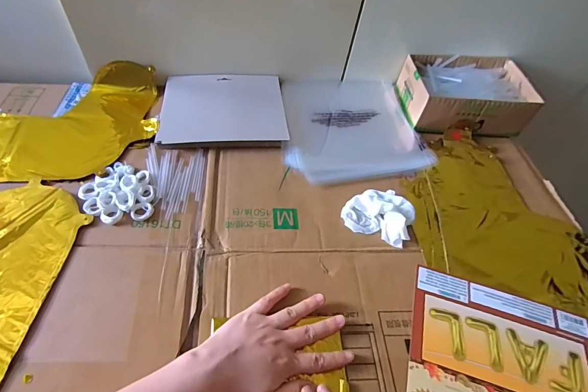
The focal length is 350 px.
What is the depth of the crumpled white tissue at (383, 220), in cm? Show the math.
Edge pixels: (340, 212), (410, 239)
True size ~ 9.9 cm
Apparent size = sqrt((410 - 340)**2 + (239 - 212)**2) = 75 px
Distance from the camera = focal length * true size / apparent size = 350 * 9.9 / 75 = 46.2 cm
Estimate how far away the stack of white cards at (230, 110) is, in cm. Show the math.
Edge pixels: (160, 111), (284, 110)
True size ~ 20.9 cm
Apparent size = sqrt((284 - 160)**2 + (111 - 110)**2) = 124 px
Distance from the camera = focal length * true size / apparent size = 350 * 20.9 / 124 = 59.0 cm
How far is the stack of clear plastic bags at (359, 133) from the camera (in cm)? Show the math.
Edge pixels: (283, 157), (436, 157)
True size ~ 25.3 cm
Apparent size = 436 - 283 = 153 px
Distance from the camera = focal length * true size / apparent size = 350 * 25.3 / 153 = 57.9 cm
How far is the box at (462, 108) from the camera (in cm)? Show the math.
Edge pixels: (396, 92), (543, 99)
True size ~ 24.9 cm
Apparent size = sqrt((543 - 396)**2 + (99 - 92)**2) = 147 px
Distance from the camera = focal length * true size / apparent size = 350 * 24.9 / 147 = 59.3 cm
